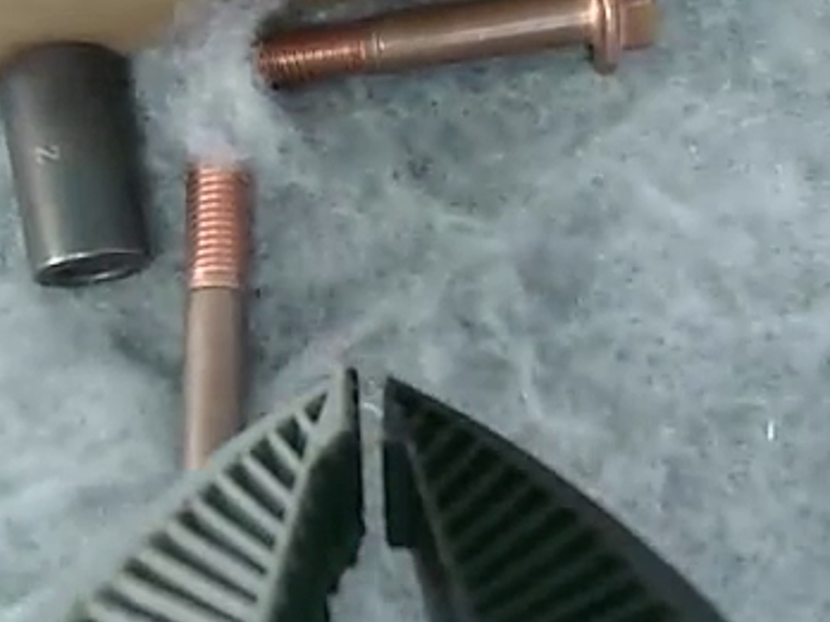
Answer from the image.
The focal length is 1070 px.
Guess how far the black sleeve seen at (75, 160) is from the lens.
16cm

